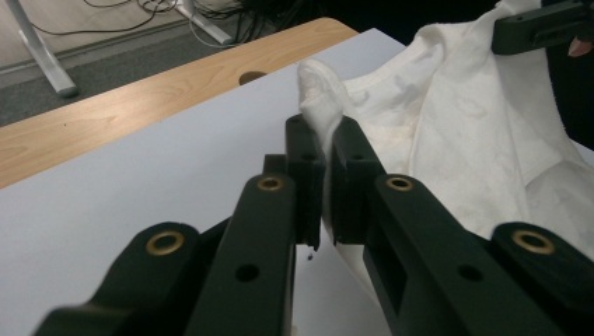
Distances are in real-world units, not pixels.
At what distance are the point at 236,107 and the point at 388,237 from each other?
0.981 feet

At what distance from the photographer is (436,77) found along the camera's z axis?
176 mm

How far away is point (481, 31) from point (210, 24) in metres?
1.684

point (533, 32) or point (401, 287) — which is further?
point (533, 32)

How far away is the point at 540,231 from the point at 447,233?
0.022 metres

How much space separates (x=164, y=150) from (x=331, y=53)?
28.2 cm

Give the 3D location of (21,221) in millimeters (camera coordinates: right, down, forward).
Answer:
(-206, 41, 226)

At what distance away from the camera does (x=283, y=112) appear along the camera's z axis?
0.350m

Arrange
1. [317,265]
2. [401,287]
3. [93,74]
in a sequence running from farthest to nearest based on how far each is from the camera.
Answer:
[93,74] → [317,265] → [401,287]

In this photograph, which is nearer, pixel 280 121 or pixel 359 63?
pixel 280 121

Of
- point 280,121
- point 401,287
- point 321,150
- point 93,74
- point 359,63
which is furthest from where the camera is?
point 93,74

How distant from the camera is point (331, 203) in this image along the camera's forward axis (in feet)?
0.312

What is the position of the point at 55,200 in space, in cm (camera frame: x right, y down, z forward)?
(-19.2, 2.7, 24.1)

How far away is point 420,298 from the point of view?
0.186ft

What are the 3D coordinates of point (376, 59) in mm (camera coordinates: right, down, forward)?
(122, -163, 456)

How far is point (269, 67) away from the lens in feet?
1.434

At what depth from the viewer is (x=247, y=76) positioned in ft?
1.364

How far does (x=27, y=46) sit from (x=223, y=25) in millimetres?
885

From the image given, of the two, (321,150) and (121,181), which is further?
(121,181)

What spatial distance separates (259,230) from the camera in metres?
0.064

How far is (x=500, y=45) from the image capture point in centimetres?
18.1

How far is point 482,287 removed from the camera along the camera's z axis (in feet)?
0.163

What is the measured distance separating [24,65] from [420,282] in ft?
5.563
